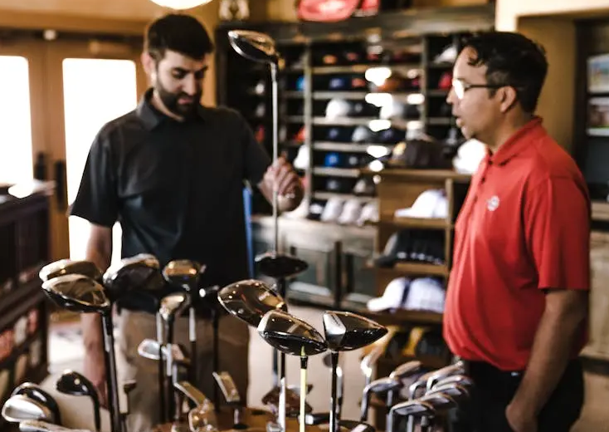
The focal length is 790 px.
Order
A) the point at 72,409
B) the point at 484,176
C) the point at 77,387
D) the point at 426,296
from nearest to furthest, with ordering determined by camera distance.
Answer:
the point at 77,387
the point at 484,176
the point at 426,296
the point at 72,409

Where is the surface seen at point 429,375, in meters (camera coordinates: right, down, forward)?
(0.31, 0.40, 1.97)

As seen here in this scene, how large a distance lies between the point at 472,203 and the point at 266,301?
2.82 ft

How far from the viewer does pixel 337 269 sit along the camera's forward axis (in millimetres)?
6806

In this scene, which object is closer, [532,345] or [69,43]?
[532,345]

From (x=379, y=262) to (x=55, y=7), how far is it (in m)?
4.02

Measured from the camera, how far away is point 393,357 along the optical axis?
3771mm

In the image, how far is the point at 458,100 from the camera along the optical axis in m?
2.25

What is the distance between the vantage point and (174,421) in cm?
212

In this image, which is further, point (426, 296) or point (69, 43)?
point (69, 43)

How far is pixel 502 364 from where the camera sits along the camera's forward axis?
83.9 inches

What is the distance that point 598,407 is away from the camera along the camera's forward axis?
14.9ft

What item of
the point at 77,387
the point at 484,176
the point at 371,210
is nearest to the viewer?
the point at 77,387

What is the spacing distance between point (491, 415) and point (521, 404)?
147mm

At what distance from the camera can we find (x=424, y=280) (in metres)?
3.82

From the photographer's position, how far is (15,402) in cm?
167

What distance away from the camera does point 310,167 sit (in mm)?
7332

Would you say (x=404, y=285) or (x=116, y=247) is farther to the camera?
(x=116, y=247)

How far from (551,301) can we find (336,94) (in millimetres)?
5274

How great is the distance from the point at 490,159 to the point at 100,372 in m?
1.30

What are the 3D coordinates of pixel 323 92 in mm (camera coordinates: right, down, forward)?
(172, -1133, 7211)

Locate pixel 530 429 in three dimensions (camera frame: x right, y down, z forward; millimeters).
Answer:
(593, 561, 2059)

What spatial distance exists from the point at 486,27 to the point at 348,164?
185 cm
